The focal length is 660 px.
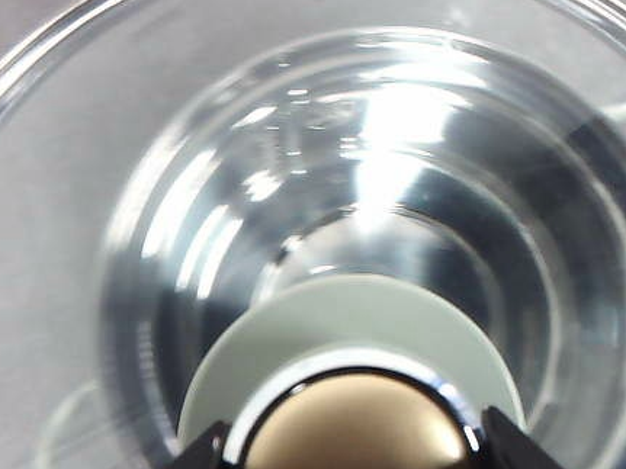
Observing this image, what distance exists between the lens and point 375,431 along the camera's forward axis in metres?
0.09

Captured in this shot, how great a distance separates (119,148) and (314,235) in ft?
0.50

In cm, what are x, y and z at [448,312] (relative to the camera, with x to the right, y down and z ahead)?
(2.5, 1.4, 11.9)

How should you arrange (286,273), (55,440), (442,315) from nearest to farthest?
1. (442,315)
2. (55,440)
3. (286,273)

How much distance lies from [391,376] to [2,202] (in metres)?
0.38

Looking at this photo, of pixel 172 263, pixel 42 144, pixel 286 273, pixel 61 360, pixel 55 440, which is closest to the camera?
pixel 55 440

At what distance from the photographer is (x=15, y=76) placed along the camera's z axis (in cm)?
16.3

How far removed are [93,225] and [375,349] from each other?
35.3cm

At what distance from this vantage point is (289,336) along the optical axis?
4.60 inches

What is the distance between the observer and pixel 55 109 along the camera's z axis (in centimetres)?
43.5

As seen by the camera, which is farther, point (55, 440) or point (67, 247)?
point (67, 247)

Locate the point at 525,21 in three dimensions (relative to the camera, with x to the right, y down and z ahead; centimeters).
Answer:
(14.4, -14.5, 44.8)

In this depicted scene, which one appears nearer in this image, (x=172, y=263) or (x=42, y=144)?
(x=172, y=263)

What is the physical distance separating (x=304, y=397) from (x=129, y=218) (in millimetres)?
202

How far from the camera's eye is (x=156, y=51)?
0.44 metres

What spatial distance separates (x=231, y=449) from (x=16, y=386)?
34.9 centimetres

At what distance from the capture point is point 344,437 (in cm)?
8.9

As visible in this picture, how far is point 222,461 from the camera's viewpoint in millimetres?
92

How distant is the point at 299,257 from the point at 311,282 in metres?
0.23

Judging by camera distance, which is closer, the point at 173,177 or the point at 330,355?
the point at 330,355

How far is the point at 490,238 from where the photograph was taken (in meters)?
0.35

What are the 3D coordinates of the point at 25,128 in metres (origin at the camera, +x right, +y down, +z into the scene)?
(-0.177, -0.065, 0.432)

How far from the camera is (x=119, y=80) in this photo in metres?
0.44
